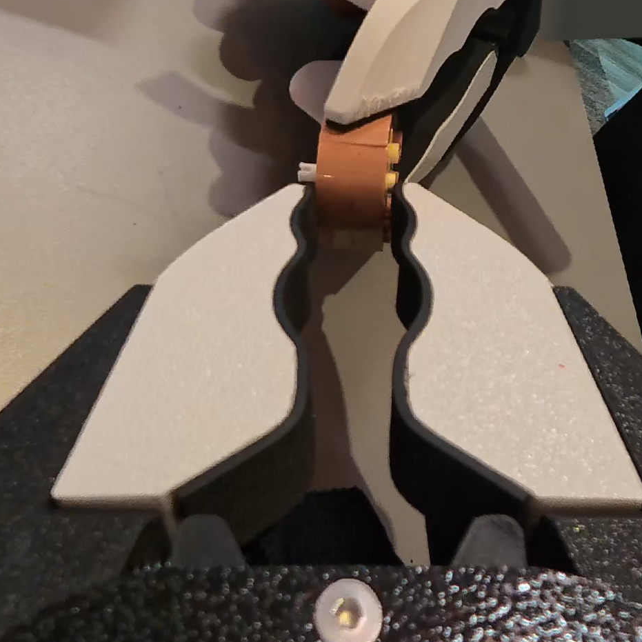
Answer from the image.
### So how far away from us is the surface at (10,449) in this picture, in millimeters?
73

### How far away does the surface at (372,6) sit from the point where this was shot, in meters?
0.122

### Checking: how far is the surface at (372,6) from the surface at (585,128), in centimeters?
26.9

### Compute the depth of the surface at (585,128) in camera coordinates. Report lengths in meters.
0.333

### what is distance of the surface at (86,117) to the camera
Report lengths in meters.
0.173

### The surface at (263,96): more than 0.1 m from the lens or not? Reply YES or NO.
YES

